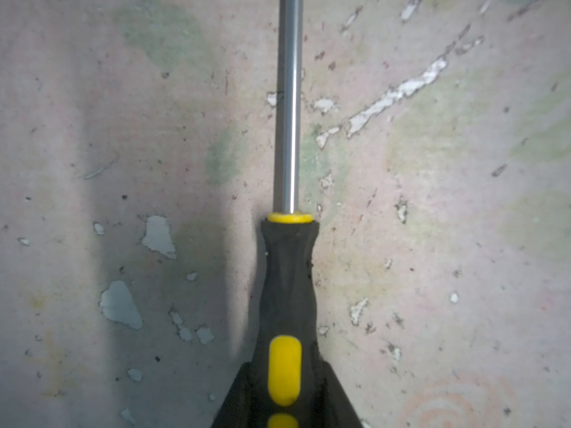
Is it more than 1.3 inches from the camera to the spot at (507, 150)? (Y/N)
Y.
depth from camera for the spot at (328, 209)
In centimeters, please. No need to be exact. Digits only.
8
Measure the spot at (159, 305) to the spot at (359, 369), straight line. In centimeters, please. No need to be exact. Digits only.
8
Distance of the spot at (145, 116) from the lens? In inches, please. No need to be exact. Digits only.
3
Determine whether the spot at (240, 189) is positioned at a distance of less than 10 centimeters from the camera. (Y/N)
Y.
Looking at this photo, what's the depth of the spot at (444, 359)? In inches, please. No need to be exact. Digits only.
3
